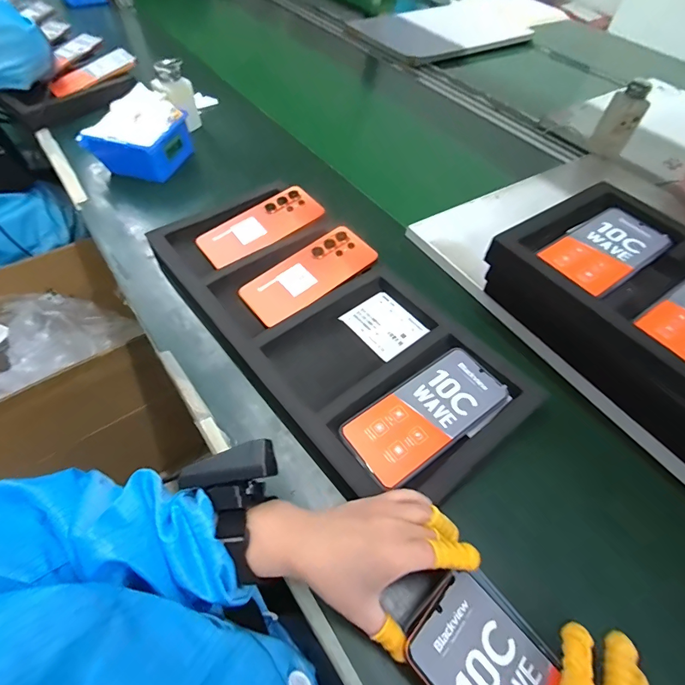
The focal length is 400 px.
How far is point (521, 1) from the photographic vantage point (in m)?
1.373

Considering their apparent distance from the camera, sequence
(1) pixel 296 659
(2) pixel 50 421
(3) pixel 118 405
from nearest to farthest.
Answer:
(1) pixel 296 659
(2) pixel 50 421
(3) pixel 118 405

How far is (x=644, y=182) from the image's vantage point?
2.363 ft

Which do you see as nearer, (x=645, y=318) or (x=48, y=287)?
(x=645, y=318)

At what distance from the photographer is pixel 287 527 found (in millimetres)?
301

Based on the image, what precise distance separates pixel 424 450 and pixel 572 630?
0.542 ft

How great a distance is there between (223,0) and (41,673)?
191.1cm

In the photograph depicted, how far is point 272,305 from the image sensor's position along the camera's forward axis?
479mm

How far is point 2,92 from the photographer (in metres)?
0.733

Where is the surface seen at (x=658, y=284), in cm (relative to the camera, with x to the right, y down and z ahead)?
(33.2, -6.1, 41.9)

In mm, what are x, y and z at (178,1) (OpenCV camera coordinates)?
(-586, -1216, 1423)

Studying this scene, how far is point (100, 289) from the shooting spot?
0.983 m

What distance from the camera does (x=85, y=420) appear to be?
789 millimetres

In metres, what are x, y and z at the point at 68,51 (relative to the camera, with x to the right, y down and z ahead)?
(-0.582, -0.619, 0.849)

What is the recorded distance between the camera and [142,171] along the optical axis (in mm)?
637

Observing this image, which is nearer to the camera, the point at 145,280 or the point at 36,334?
the point at 145,280

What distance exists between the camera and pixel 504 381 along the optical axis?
1.402 ft

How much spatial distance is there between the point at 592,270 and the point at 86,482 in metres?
0.505

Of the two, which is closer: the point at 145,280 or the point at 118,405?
the point at 145,280

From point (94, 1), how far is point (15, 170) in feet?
2.216

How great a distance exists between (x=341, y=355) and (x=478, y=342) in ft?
0.512

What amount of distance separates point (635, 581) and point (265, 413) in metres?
0.367

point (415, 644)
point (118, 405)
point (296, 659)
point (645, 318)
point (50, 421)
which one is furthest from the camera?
point (118, 405)
